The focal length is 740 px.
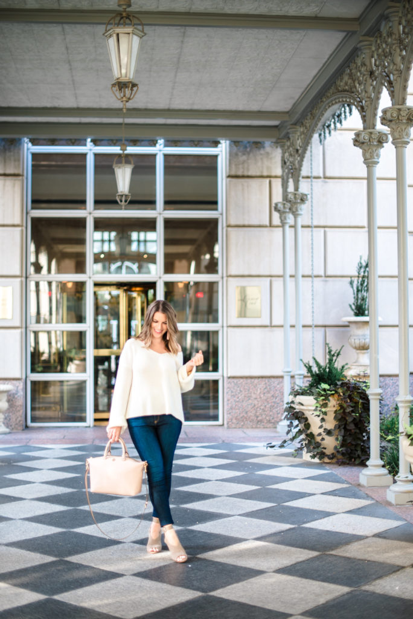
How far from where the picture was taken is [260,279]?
1201 cm

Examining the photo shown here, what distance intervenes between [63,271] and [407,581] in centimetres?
876

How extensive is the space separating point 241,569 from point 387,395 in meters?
7.64

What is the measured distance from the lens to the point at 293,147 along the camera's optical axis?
10.8 m

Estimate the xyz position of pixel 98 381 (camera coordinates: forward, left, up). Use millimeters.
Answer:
(12195, 1788, -1190)

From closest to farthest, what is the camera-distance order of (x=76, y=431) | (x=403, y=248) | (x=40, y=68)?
(x=403, y=248)
(x=40, y=68)
(x=76, y=431)

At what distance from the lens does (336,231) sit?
12039mm

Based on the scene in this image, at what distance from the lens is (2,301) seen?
11.7 meters

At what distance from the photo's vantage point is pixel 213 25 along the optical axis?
7.16m

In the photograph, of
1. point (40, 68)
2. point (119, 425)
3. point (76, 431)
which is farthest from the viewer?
point (76, 431)

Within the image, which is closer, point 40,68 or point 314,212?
point 40,68

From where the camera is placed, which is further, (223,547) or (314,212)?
(314,212)

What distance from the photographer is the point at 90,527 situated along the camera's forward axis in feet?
18.7

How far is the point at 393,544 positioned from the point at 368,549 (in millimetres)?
228

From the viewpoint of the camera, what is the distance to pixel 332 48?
8.15m

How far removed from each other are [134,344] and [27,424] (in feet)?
24.5

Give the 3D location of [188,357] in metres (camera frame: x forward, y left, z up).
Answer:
(12.21, 0.29, -0.79)

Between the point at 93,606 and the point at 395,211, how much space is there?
941 cm

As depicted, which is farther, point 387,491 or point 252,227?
point 252,227

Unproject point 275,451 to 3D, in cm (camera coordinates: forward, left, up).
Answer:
(942, -87, -181)

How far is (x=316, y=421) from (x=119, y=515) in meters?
3.19

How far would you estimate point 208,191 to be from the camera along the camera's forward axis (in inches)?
485

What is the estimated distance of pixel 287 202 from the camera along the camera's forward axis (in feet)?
36.5
